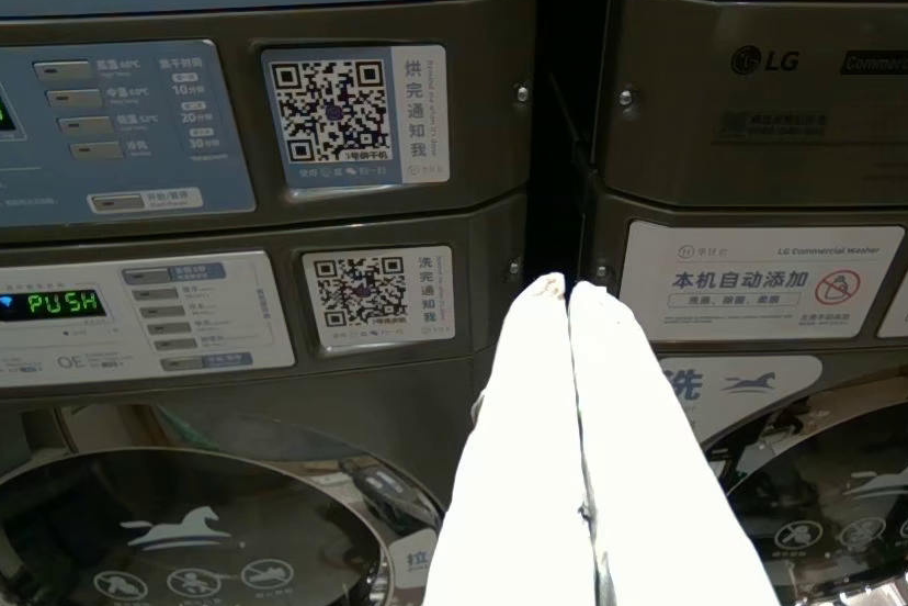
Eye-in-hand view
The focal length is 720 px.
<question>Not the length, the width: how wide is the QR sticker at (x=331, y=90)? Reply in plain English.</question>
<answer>The physical width of the QR sticker at (x=331, y=90) comes out to 2.4 inches.</answer>
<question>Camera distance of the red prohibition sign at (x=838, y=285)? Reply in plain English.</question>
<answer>Along the camera's viewing axis, the red prohibition sign at (x=838, y=285) is 21.2 inches out.</answer>
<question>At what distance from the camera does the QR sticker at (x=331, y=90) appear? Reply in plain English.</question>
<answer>The estimated depth of the QR sticker at (x=331, y=90) from the camera is 16.0 inches.</answer>
